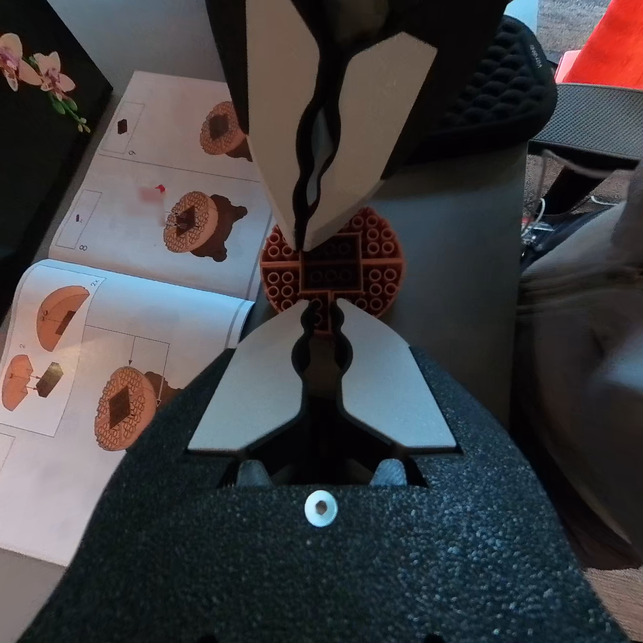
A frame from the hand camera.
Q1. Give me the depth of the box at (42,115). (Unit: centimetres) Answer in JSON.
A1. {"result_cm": 20.4}

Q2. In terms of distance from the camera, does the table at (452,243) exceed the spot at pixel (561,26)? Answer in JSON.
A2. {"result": false}

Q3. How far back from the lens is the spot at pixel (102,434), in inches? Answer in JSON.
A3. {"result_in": 7.4}

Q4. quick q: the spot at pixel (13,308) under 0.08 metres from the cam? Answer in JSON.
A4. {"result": false}

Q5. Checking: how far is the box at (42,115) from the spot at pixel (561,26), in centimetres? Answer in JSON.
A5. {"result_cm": 178.1}

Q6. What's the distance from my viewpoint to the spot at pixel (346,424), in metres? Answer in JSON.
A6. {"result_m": 0.070}

